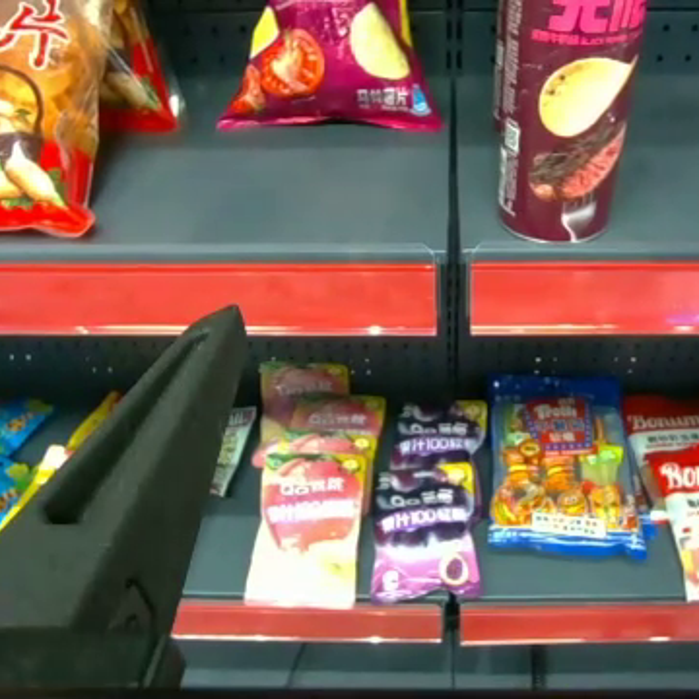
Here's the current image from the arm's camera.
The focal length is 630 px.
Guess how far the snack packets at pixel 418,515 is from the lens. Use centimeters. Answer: 67.4 cm
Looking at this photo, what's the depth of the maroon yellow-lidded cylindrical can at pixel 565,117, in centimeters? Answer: 30.7 cm
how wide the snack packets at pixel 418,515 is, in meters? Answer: 0.117 m
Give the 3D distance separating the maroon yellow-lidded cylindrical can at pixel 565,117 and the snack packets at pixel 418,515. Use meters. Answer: 0.471 m
